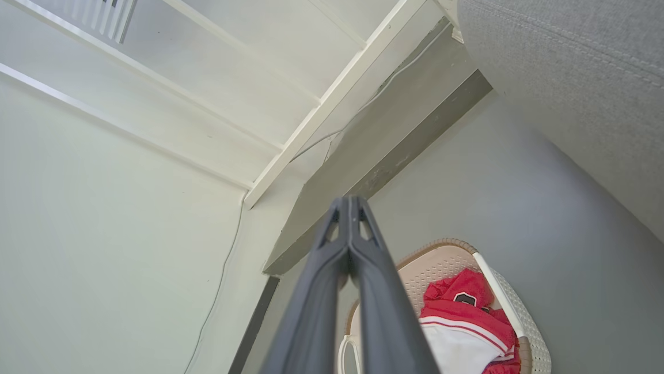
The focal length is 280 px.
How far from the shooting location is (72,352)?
2.559ft

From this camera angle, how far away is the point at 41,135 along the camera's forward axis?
29.36 inches

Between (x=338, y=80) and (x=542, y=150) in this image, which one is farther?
(x=338, y=80)

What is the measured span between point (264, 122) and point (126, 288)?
0.684 metres

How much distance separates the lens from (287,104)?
1.007 m

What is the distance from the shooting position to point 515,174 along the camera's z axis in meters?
0.520

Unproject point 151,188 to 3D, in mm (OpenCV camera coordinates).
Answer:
(-558, 5, 874)

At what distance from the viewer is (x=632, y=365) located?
301 mm

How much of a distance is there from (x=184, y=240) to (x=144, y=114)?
0.413 metres

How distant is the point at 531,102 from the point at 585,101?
10.4 cm

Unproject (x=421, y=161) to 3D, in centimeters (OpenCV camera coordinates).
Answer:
(23.7, -6.7, 74.0)

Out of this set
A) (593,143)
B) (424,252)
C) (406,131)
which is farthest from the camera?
(406,131)

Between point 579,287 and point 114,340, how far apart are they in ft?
3.753

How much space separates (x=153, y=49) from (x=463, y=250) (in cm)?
101.7

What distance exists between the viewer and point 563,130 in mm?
275

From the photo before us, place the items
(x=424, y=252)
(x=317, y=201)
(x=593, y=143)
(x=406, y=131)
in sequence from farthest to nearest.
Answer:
1. (x=317, y=201)
2. (x=406, y=131)
3. (x=424, y=252)
4. (x=593, y=143)

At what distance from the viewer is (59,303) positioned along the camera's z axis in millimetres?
762

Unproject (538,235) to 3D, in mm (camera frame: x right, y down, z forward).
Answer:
(336, 80, 446)

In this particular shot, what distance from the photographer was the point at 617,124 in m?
0.183

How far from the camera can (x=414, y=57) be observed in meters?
0.862

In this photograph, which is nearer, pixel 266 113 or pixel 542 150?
pixel 542 150

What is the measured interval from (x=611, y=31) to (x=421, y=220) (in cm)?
52.0

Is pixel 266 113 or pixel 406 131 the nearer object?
pixel 406 131
